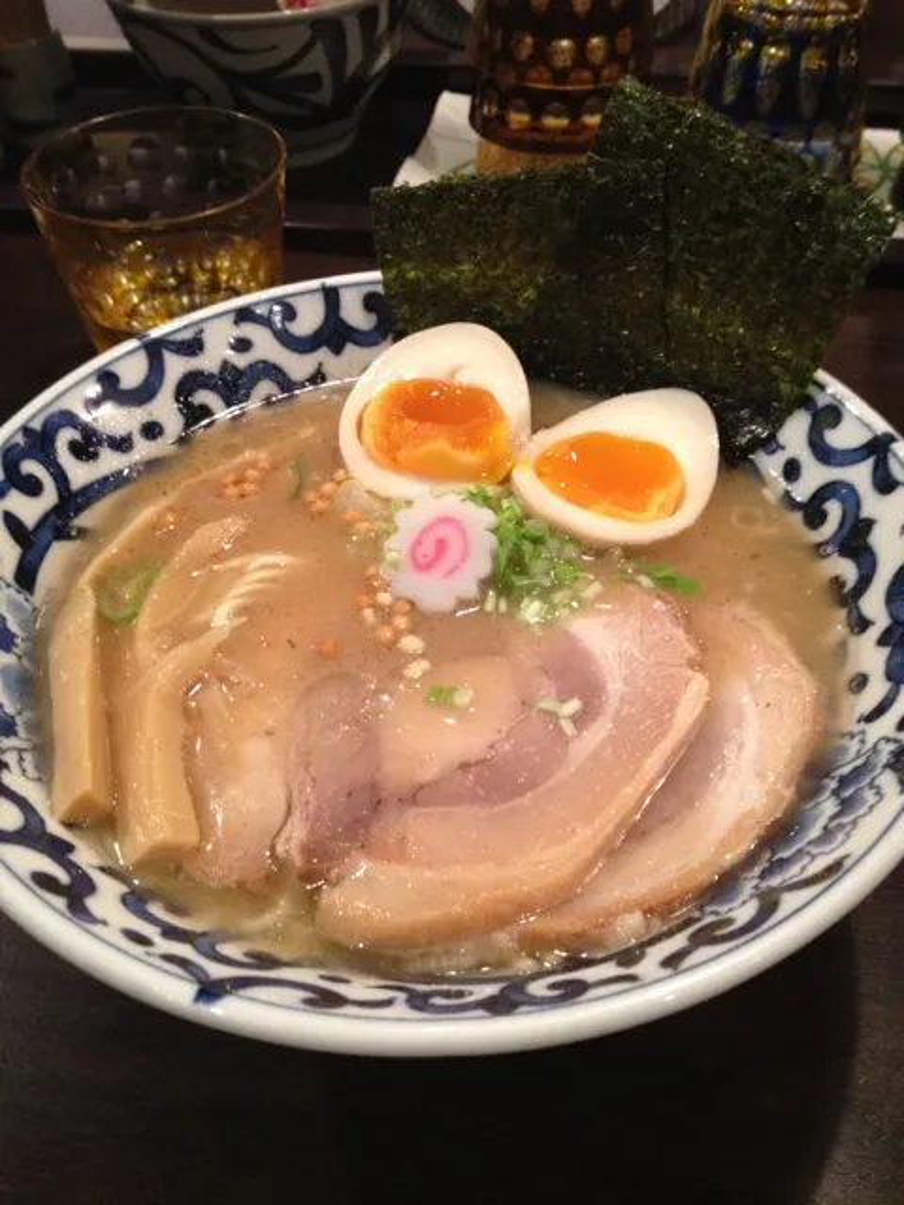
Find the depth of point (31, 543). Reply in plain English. Point (31, 543) sits about 40.8 cm away.
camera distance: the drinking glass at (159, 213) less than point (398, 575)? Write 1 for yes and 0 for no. 0
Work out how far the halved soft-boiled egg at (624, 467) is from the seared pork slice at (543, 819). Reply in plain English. My estimate is 12.3 cm.
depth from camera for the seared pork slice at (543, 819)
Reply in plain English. Maybe 34.8 cm.
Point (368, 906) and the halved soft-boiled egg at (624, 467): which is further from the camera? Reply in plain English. Farther: the halved soft-boiled egg at (624, 467)
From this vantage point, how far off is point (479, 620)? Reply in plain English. 41.0 cm from the camera.
